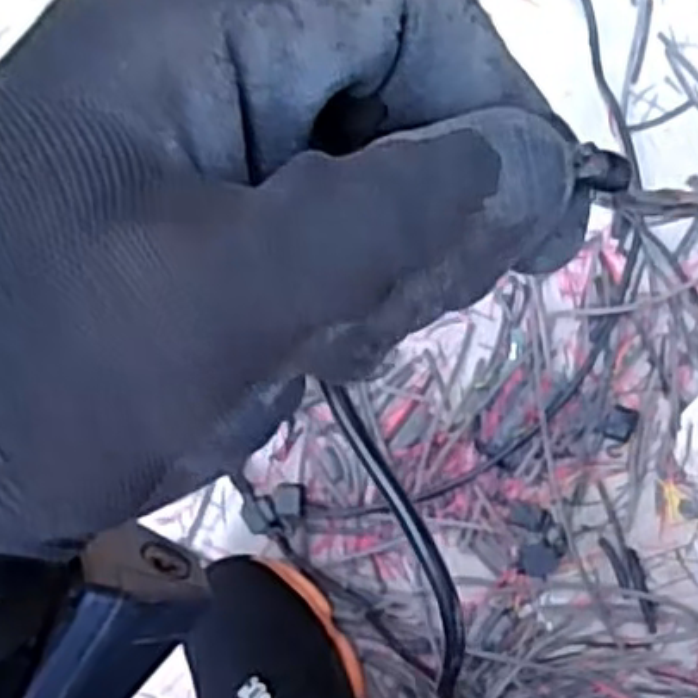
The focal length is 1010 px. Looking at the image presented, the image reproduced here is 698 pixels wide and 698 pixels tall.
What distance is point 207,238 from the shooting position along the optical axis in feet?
0.464

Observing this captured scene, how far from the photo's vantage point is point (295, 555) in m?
0.712

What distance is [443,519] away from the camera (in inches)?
26.89

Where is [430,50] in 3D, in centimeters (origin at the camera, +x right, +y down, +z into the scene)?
(1.4, -4.5, 16.5)

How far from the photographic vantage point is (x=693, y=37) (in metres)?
0.729

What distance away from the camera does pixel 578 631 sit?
2.098 feet

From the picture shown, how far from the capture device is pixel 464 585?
26.54 inches

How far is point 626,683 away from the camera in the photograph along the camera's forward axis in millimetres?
622

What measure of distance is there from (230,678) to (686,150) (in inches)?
18.54

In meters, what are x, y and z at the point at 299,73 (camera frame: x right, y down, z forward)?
(-0.006, -0.039, 0.160)

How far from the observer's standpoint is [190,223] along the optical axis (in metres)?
0.143

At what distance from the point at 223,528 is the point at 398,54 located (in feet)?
1.984

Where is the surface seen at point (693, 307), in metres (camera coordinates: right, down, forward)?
(0.236, -0.029, 0.675)

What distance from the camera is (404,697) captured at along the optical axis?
667mm

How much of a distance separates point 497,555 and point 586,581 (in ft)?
0.208

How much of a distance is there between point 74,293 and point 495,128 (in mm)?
64

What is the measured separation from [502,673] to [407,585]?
0.089 m
